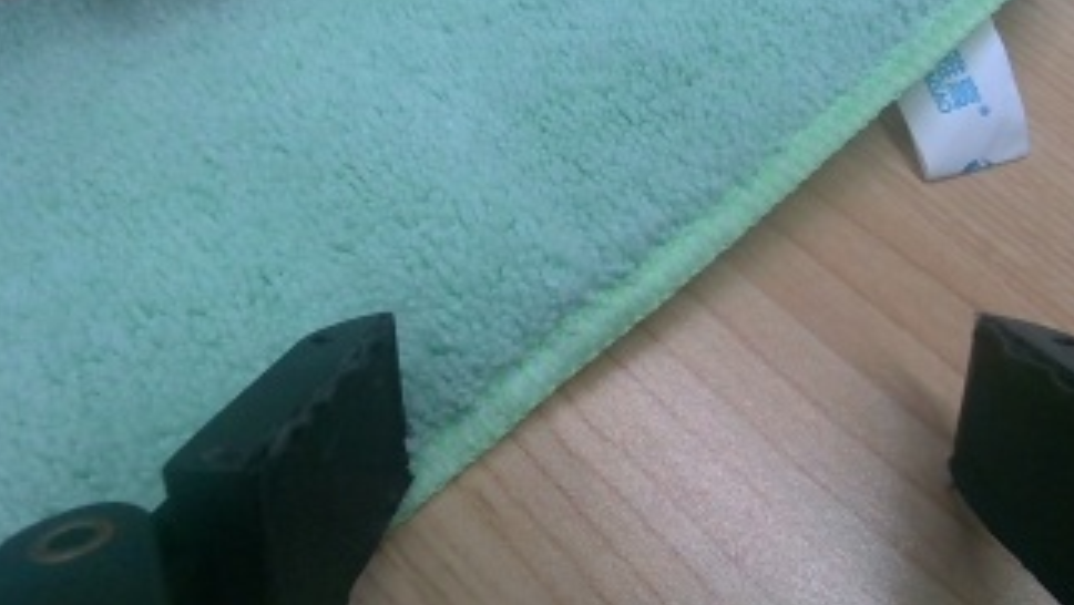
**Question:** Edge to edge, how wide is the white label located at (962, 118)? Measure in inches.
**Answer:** 0.8 in

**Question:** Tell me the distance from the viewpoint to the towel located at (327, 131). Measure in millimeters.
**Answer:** 108 mm

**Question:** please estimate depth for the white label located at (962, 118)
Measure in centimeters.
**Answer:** 12.5 cm

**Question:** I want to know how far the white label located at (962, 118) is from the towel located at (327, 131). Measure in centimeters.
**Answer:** 10.5 cm

